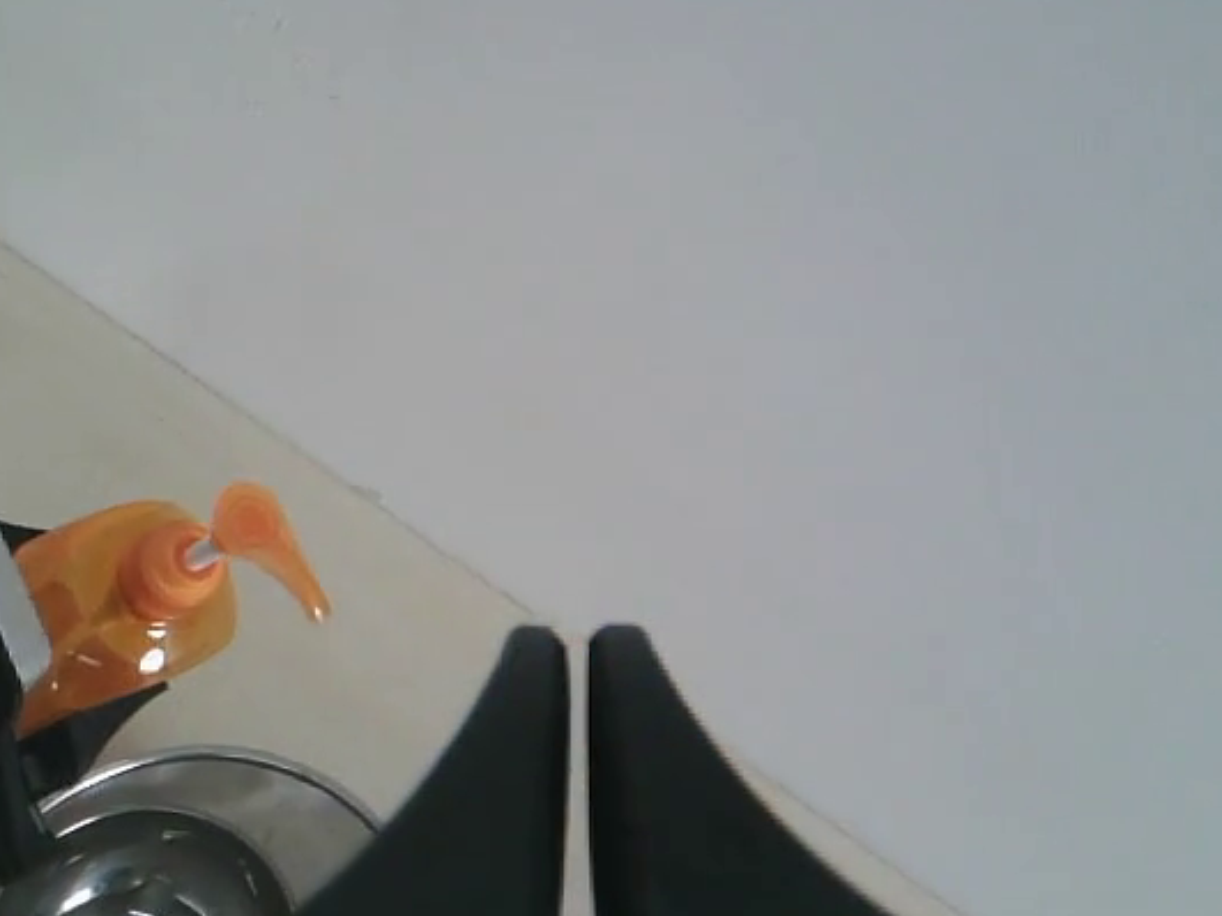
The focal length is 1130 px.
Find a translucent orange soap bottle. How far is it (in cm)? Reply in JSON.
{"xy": [127, 581], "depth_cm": 45.0}
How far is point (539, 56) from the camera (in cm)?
61.9
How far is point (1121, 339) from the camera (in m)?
0.56
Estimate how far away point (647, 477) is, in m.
0.72
